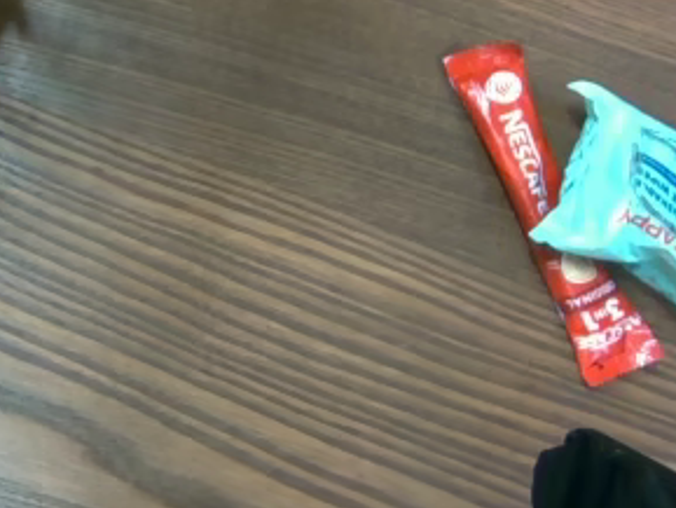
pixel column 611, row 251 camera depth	12.8 inches
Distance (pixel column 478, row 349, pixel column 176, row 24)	7.6 inches
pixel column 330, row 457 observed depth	12.8 inches
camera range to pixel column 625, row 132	13.2 inches
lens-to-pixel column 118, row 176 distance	12.3 inches
